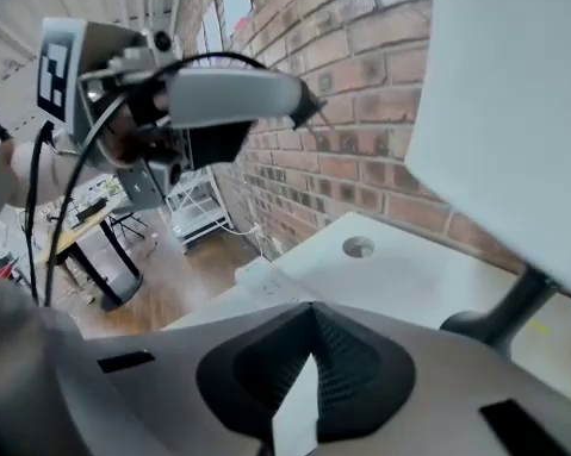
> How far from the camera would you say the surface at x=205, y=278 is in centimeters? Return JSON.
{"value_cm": 146.6}
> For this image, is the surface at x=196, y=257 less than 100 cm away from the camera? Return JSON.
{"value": false}
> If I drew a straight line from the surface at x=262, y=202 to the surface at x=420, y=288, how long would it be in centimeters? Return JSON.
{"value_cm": 77.7}
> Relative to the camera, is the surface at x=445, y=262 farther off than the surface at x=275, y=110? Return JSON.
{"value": true}
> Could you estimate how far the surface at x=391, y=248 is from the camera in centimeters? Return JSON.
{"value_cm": 27.8}
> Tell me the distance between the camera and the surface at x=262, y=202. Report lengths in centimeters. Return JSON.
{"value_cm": 88.8}
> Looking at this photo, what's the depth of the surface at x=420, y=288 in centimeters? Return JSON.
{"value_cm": 20.2}
